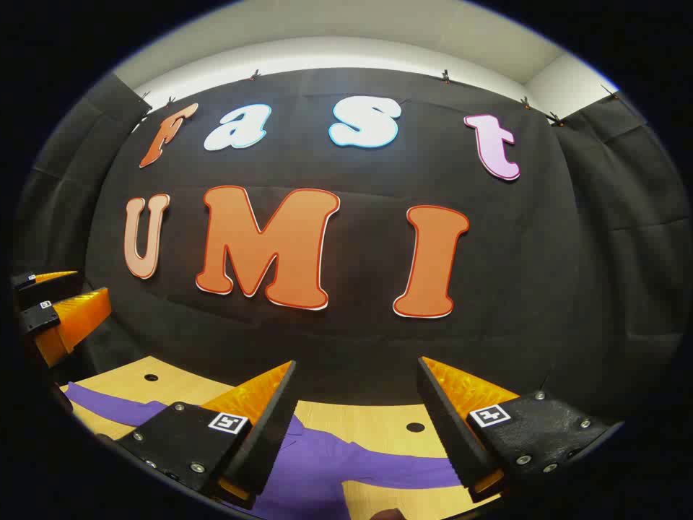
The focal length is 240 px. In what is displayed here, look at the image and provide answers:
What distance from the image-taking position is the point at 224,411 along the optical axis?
0.229 feet

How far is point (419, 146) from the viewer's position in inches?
19.26

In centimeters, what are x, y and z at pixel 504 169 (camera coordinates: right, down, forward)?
(43.3, -28.8, 48.4)

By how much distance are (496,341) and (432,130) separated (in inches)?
27.00

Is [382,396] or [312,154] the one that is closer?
[312,154]

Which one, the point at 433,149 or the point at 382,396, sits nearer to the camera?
the point at 433,149

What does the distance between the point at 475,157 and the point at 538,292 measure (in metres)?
0.47

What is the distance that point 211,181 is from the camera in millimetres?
522

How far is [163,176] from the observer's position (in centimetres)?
53.3

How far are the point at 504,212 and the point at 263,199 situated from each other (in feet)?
2.01

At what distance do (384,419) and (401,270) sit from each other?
1.667 ft

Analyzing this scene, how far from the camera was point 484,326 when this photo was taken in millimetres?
527

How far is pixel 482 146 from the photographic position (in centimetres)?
48.4

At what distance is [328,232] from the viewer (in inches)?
19.77

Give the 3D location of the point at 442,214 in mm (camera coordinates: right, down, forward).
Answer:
(220, -119, 493)

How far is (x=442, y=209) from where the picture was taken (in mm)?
492

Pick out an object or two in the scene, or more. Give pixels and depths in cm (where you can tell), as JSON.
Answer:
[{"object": "wooden table", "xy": [377, 422], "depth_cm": 50.6}, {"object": "purple garment", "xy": [318, 469]}]
